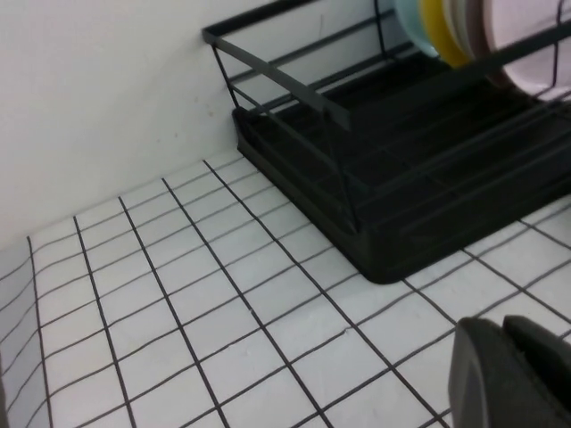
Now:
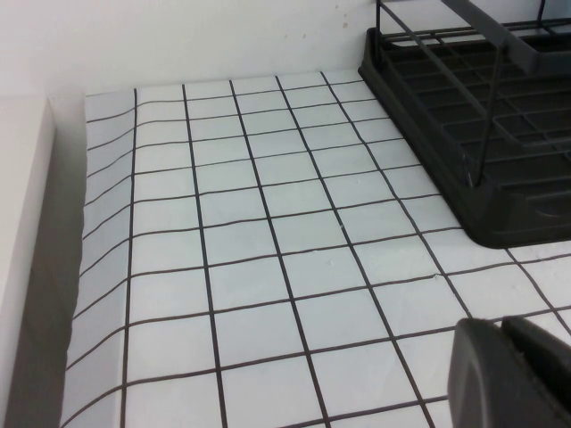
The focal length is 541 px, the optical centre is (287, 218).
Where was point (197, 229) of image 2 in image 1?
[112, 365]
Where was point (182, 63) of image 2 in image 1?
[66, 198]
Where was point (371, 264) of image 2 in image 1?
[286, 339]
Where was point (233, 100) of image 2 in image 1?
[125, 216]
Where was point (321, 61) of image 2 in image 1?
[201, 151]
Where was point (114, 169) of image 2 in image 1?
[21, 329]
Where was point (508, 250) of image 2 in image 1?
[406, 279]
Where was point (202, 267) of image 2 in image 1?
[124, 405]
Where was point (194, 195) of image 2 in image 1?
[103, 329]
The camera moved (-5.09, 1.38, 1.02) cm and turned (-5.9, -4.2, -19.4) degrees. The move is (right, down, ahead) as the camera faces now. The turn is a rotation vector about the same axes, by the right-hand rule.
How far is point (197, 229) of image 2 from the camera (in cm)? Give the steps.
Same point in image 1: (112, 365)
Lens distortion: small
Corrected for the turn = (112, 365) rotated by (5.9, 4.2, 19.4) degrees = (129, 248)
Disparity in x = 129 - 197 = -68 px
Pixels from centre = 129 - 287 = -158 px
Depth = (focal length · move right - pixels from centre · move ahead) / disparity = (541 · (-5.09) - (-158) · 1.02) / (-68) = (-2753.69 - (-161.16)) / (-68) = -2592.53 / (-68) = 38.1 cm
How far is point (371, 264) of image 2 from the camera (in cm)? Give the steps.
Same point in image 1: (286, 339)
Lens distortion: small
Corrected for the turn = (286, 339) rotated by (5.9, 4.2, 19.4) degrees = (294, 282)
Disparity in x = 294 - 371 = -77 px
Pixels from centre = 294 - 287 = 7 px
Depth = (focal length · move right - pixels from centre · move ahead) / disparity = (541 · (-5.09) - 7 · 1.02) / (-77) = (-2753.69 - 7.14) / (-77) = -2760.83 / (-77) = 35.9 cm
